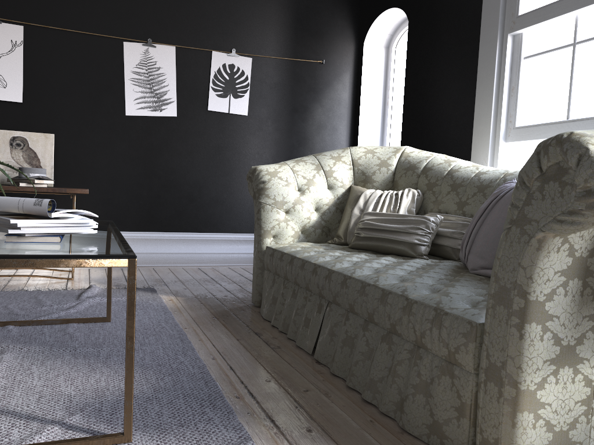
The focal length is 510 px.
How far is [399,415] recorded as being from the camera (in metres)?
1.75

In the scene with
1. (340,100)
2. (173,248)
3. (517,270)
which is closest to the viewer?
(517,270)

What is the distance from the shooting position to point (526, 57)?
340cm

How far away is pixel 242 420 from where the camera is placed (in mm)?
1719

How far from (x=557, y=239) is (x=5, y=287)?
3.61m

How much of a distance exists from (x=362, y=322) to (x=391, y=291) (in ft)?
0.84

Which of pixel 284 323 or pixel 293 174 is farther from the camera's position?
pixel 293 174

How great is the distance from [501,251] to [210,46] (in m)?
4.27

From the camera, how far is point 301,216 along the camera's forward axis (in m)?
3.43

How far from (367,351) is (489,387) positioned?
0.66m

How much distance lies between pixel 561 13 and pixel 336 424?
9.09ft

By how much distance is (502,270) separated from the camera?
1.38 m

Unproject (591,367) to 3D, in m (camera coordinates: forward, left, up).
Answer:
(1.39, -0.80, -0.37)

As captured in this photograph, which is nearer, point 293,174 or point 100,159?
point 293,174

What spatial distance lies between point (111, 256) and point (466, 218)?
1944mm

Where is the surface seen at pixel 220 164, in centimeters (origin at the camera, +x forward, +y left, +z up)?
(511, 76, 68)

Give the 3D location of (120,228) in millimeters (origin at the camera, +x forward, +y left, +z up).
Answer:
(4812, 1647, 39)

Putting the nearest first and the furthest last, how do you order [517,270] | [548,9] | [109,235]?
[517,270], [109,235], [548,9]

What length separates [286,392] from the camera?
77.8 inches

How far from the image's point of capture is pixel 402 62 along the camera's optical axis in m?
5.40

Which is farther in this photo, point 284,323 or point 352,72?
point 352,72

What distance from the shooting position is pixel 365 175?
3525 millimetres

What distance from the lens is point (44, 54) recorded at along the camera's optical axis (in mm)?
4443
